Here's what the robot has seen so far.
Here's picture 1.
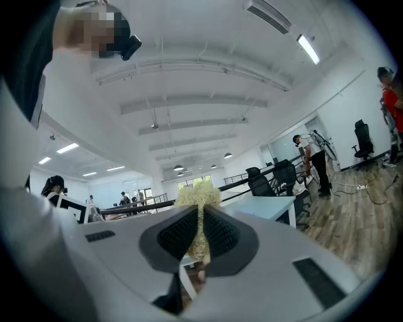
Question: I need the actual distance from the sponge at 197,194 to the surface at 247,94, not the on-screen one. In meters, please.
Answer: 4.13

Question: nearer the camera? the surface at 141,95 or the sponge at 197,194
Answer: sponge at 197,194

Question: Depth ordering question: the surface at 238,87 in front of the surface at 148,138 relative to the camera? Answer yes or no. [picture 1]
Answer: yes

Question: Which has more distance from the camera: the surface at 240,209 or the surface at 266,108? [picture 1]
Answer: surface at 266,108

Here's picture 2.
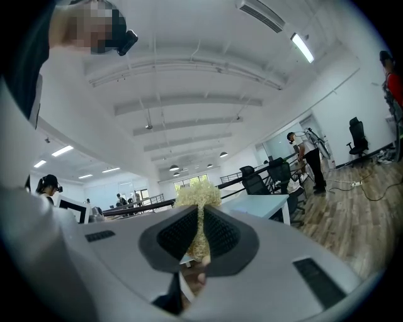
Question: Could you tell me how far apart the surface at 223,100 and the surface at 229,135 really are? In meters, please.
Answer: 3.40

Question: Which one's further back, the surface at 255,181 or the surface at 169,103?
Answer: surface at 169,103

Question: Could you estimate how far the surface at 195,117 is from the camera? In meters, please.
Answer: 3.96

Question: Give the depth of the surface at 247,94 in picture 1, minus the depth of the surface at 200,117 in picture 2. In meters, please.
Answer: -1.08

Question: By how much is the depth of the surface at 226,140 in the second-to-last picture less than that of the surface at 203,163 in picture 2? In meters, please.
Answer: 1.79

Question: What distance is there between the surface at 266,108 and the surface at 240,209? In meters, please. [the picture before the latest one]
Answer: 4.97

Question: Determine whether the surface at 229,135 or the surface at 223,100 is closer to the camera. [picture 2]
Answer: surface at 223,100

